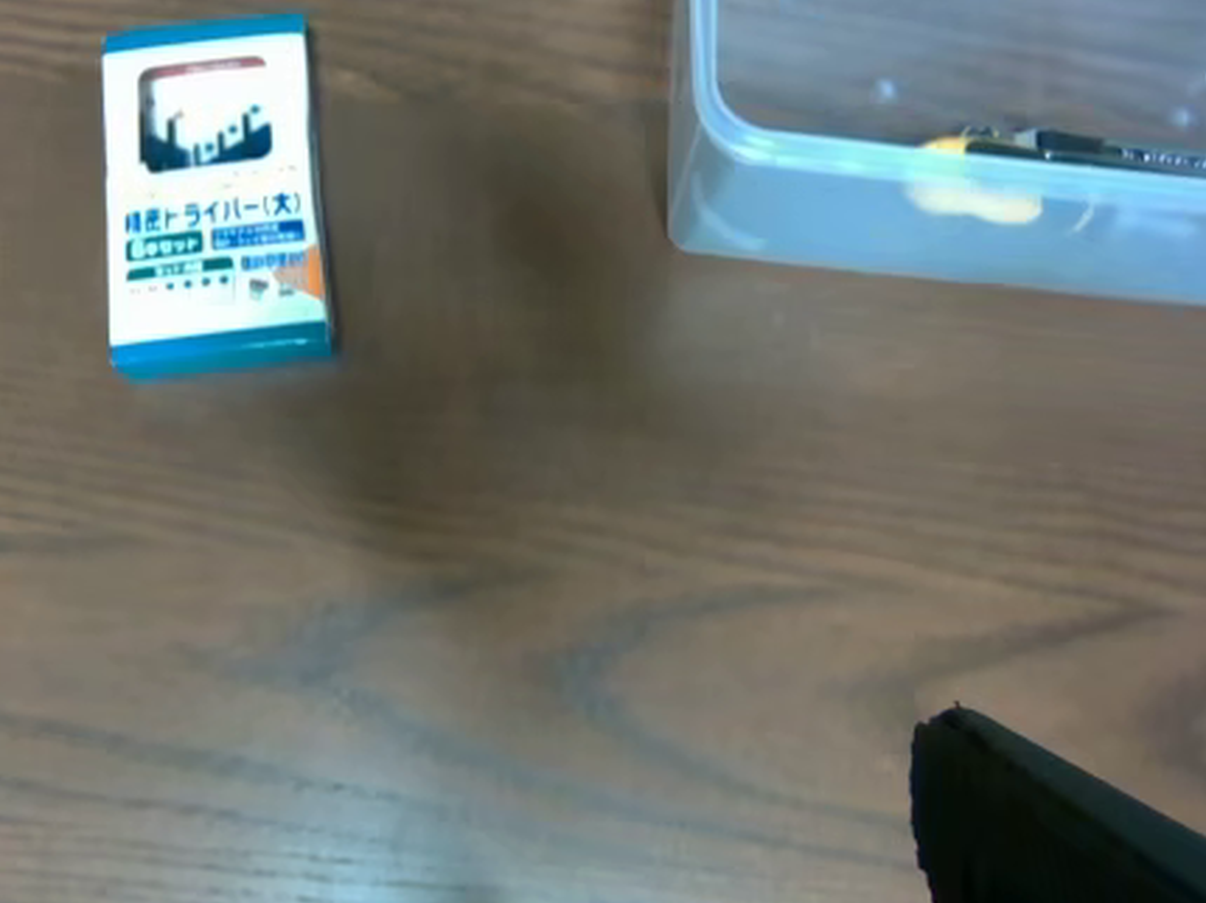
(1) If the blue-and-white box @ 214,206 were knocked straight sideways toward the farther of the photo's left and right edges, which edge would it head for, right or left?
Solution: right
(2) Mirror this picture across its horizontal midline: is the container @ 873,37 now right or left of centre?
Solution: right
